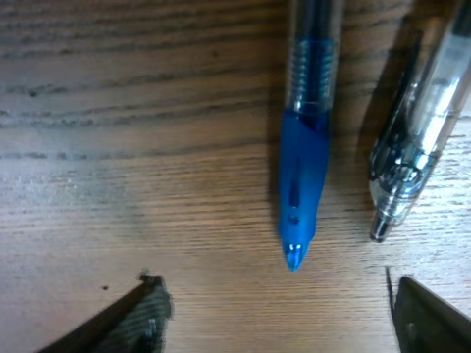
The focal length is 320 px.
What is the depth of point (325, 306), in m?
0.131
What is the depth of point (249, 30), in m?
0.068
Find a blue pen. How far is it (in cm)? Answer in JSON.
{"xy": [316, 15], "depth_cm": 6.4}
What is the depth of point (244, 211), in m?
0.100
